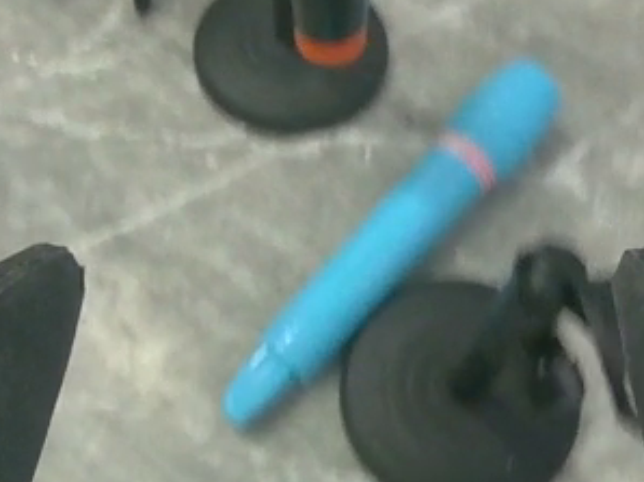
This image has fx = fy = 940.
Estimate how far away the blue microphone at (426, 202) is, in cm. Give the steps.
Actual size ≈ 23.4 cm
Edge pixels: (224, 412), (549, 76)
Apparent size = √((549 − 224)² + (412 − 76)²) = 467 px
Distance = focal length × actual size ÷ apparent size = 940 × 23.4 ÷ 467 = 47.1 cm
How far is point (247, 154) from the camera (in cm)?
50.9
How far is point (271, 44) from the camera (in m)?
0.523
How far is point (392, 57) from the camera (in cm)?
54.2
